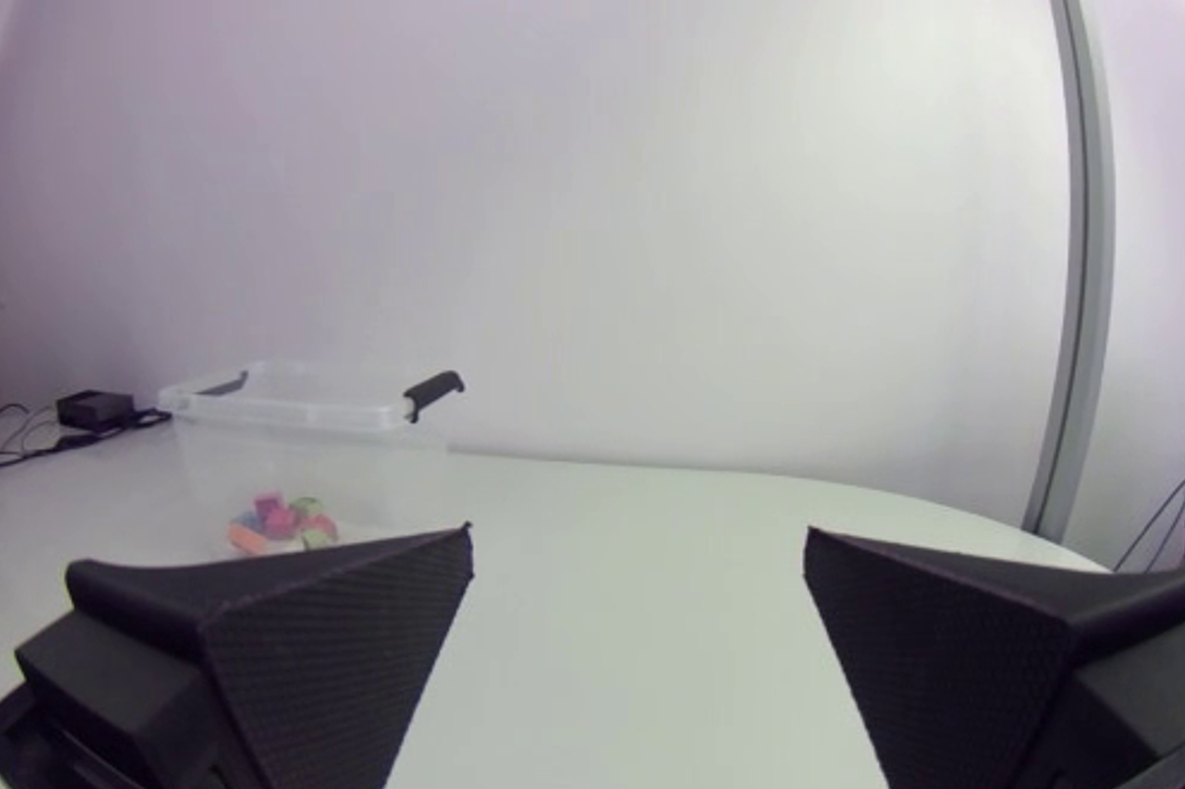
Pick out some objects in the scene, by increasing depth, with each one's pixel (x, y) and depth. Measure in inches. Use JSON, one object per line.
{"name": "clear plastic bin", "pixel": [345, 438], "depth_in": 14.7}
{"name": "colorful toy block", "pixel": [280, 524], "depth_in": 15.9}

